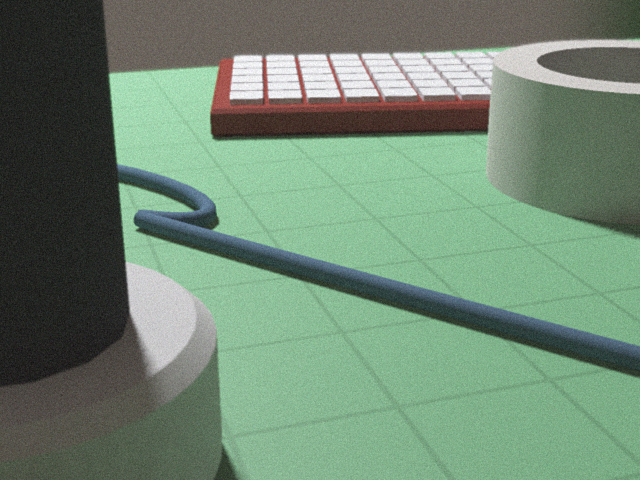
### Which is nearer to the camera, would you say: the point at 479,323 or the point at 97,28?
the point at 97,28

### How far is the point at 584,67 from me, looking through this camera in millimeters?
approx. 415 millimetres

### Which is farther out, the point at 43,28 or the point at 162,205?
the point at 162,205

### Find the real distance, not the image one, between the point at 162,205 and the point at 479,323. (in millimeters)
approx. 150 millimetres

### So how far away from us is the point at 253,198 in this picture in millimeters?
approx. 374 millimetres

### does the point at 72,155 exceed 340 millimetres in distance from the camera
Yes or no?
no

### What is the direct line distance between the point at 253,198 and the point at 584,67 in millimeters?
approx. 159 millimetres

